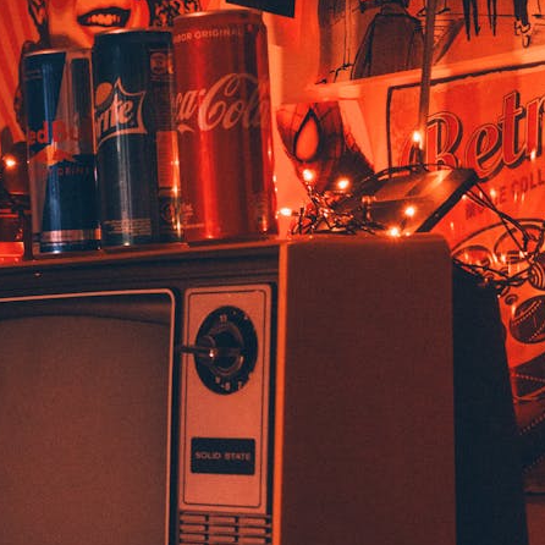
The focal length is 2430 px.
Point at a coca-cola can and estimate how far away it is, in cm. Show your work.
Location: (225, 127)
Endpoints: (216, 11), (230, 240)
Apparent size = sqrt((230 - 216)^2 + (240 - 11)^2) = 229 px
True size ≈ 15.0 cm
Depth = focal length * true size / apparent size = 2430 * 15.0 / 229 = 159.2 cm
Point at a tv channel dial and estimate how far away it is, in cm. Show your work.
Location: (226, 350)
Endpoints: (220, 392), (230, 304)
Apparent size = sqrt((230 - 220)^2 + (392 - 304)^2) = 89 px
True size ≈ 5.4 cm
Depth = focal length * true size / apparent size = 2430 * 5.4 / 89 = 147.4 cm
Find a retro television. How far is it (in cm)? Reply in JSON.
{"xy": [210, 497], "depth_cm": 148.7}
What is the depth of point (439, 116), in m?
2.00
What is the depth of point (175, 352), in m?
1.52
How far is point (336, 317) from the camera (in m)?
1.48
